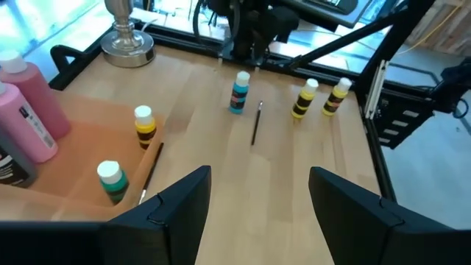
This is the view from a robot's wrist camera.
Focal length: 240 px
Along the direction of approach, how far does the tray at <46, 198> lie ahead of the tips?
Approx. 17.5 cm.
Relative to the hand, does the tray at <46, 198> fall on the left or right?
Pretty sure it's left.
Camera frame question: should the TCP go up or down to point at the tray at <46, 198>?
Should be down.
